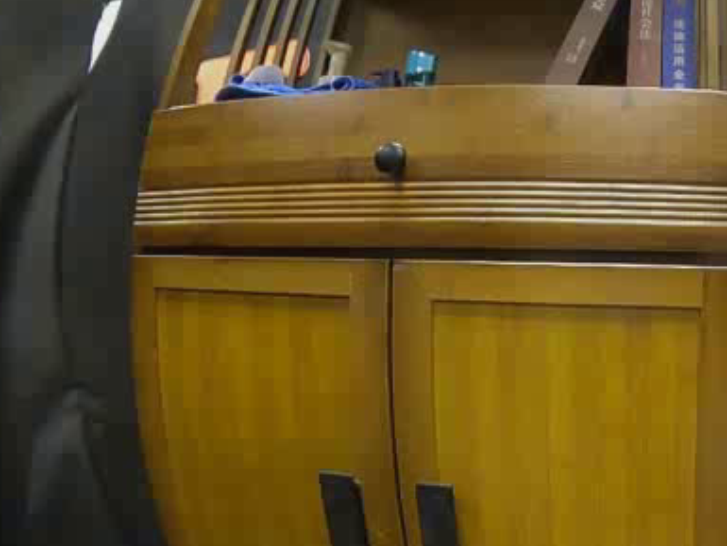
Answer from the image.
Question: Can you tell how far the spot at (354, 511) is from the camera?
Options: 80.3 centimetres | 49.3 centimetres | 131.0 centimetres
Answer: 49.3 centimetres

Question: I'm trying to figure out if the spot at (659, 426) or the spot at (276, 320) is closer to the camera. Which?
Options: the spot at (276, 320) | the spot at (659, 426)
Answer: the spot at (659, 426)

Question: The spot at (667, 465) closer than 88 centimetres to the lens?
Options: Yes | No
Answer: Yes

Question: camera to the spot at (252, 146) distance pls
Options: 132.5 centimetres | 85.2 centimetres | 35.2 centimetres | 54.7 centimetres
Answer: 54.7 centimetres

Question: What's the camera depth reading for the spot at (627, 165)?
Options: 21.2 centimetres | 10.5 centimetres | 42.7 centimetres | 5.2 centimetres
Answer: 42.7 centimetres

Question: Find the depth of the spot at (586, 461).
Options: 23.0 centimetres | 43.0 centimetres
Answer: 43.0 centimetres

